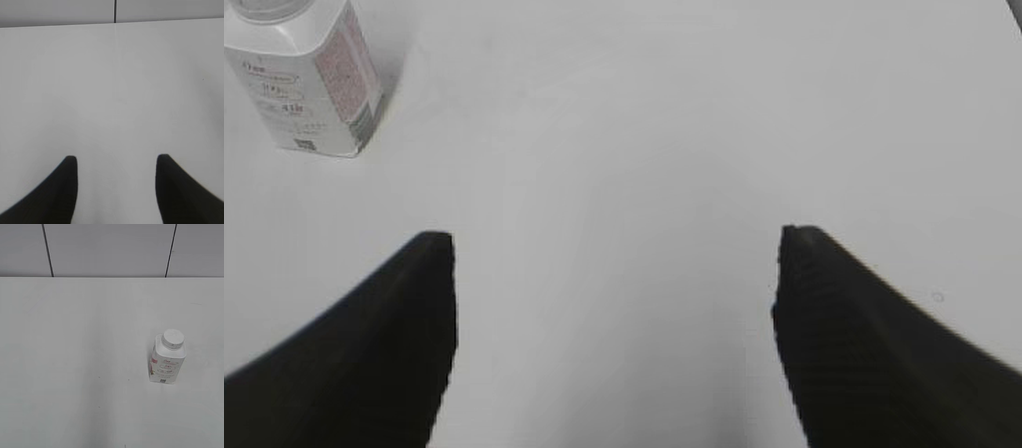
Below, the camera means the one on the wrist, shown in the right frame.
Query: quick check: the bottle seen at (311, 82) left or right of the tool tip
Result: left
Query: how much further does the gripper need to advance to be level with the bottle seen at (311, 82)
(in centimetres) Digits only.
Result: 24.7
